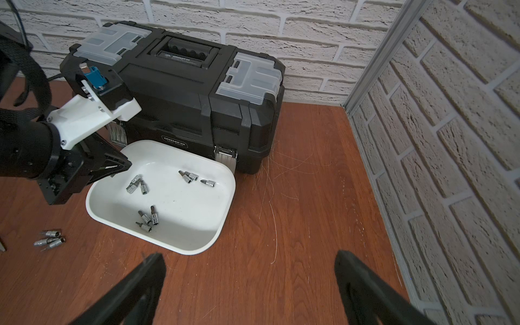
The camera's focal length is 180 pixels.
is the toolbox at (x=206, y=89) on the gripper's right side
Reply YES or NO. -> NO
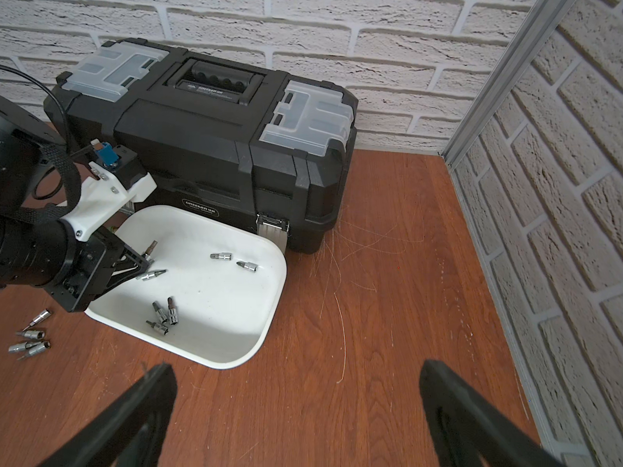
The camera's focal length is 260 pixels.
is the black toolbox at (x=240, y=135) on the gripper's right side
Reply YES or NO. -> NO
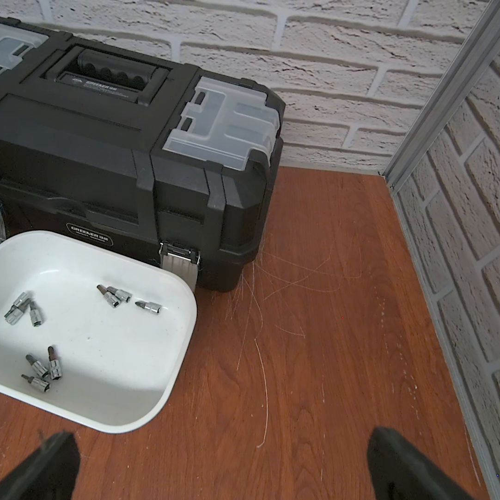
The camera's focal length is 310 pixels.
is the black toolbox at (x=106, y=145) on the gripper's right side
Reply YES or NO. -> NO
